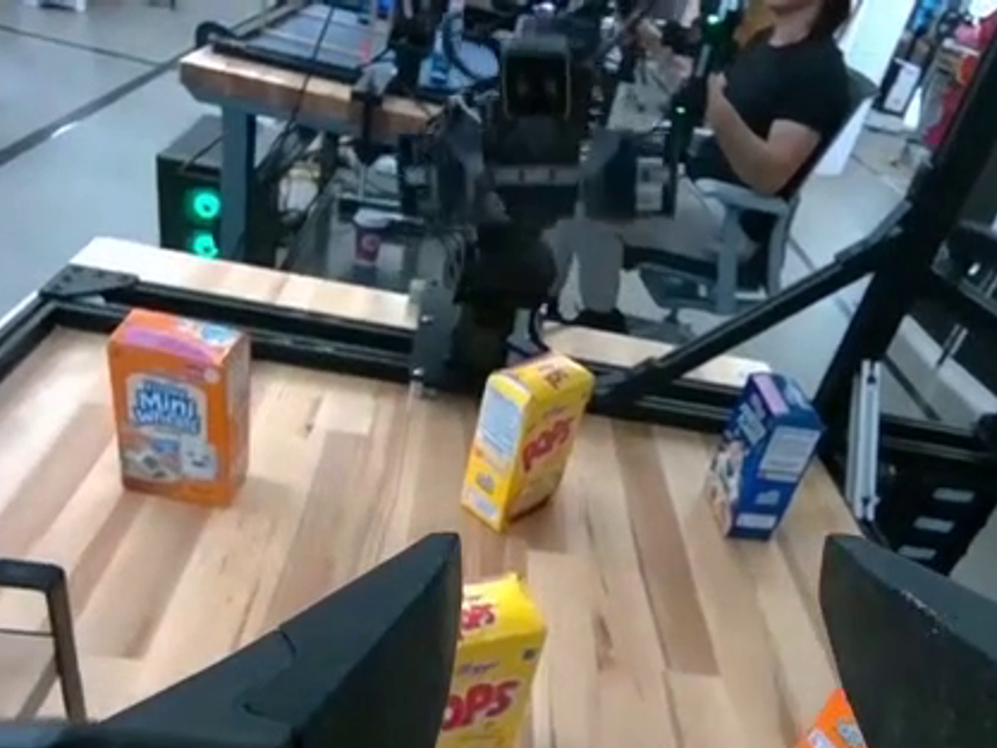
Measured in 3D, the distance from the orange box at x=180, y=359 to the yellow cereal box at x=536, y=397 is 0.225 m.
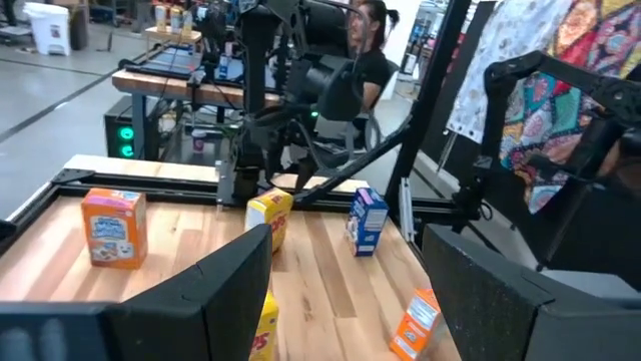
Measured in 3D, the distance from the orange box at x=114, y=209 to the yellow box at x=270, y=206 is 0.227 m.
